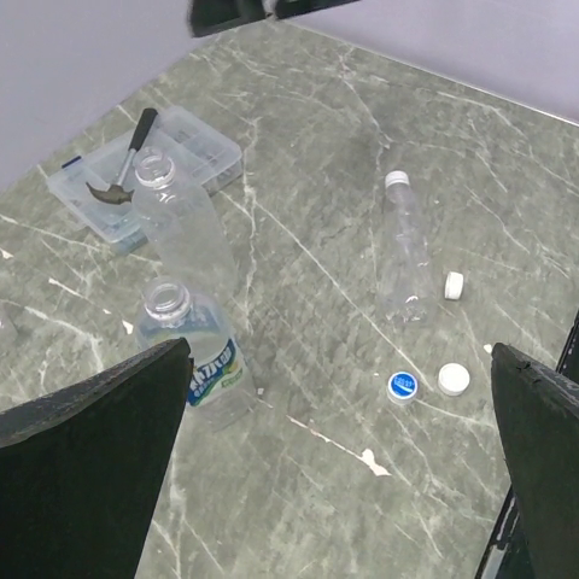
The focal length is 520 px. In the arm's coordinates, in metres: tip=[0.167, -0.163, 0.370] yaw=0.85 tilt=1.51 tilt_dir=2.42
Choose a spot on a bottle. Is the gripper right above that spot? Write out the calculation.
Bottle: at (182, 313)
Going straight down, the gripper lands at: (343, 559)
Offset right in the picture: about -0.117 m
Offset up in the picture: about 0.130 m
Picture right, in the arm's axes = (cos(yaw), sin(yaw)) = (cos(0.85), sin(0.85)) = (0.660, 0.751)
Picture up, in the arm's axes = (-sin(yaw), cos(yaw)) = (-0.751, 0.660)
Move = offset right * picture right + offset up * picture up = -0.117 * (0.660, 0.751) + 0.130 * (-0.751, 0.660) = (-0.175, -0.002) m
Target = tip + move = (0.167, -0.163) + (-0.175, -0.002) = (-0.008, -0.165) m
Distance to move = sqrt((-0.175)^2 + (-0.002)^2) = 0.175 m
Lined up (within 0.02 m)? 0.175 >= 0.02, so no
